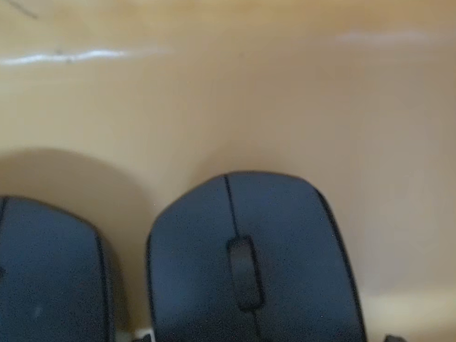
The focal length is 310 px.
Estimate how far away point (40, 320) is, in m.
0.081
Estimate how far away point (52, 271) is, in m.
0.084
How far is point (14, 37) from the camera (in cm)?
8.8
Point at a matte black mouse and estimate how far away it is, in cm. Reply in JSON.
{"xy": [259, 329], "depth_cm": 8.2}
